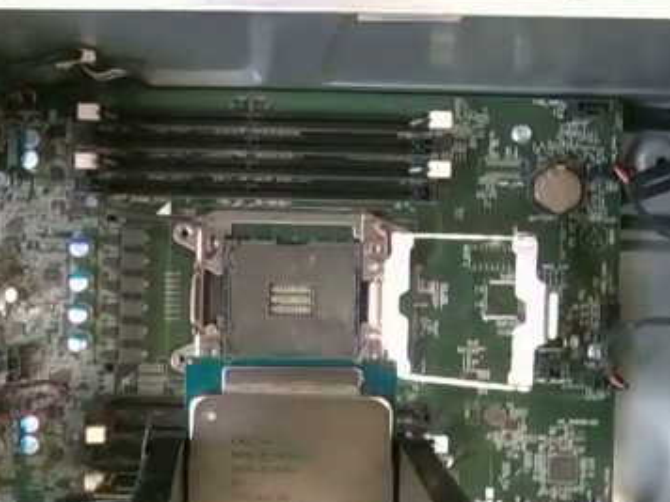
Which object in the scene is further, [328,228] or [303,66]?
[328,228]

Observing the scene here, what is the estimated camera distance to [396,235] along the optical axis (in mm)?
320

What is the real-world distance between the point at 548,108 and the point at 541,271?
0.076 m

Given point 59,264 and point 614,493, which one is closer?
point 59,264

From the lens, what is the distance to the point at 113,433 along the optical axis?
1.013 ft

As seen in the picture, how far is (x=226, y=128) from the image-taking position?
0.320 m

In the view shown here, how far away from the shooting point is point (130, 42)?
0.828 ft

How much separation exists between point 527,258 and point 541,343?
0.033 meters

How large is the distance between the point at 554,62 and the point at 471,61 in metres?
0.030

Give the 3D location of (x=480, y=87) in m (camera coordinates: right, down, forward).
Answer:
(0.061, -0.070, 0.325)

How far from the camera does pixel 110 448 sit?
0.307m

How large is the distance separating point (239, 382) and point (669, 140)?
0.275 meters

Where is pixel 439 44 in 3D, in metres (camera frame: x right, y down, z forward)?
(0.034, -0.069, 0.255)

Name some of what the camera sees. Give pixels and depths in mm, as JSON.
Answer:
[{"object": "cpu", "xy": [292, 484], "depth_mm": 157}]

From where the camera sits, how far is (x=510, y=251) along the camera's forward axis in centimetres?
33.7

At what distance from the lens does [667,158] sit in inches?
14.06

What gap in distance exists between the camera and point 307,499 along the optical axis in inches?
6.20

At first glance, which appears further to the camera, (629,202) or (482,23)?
(629,202)
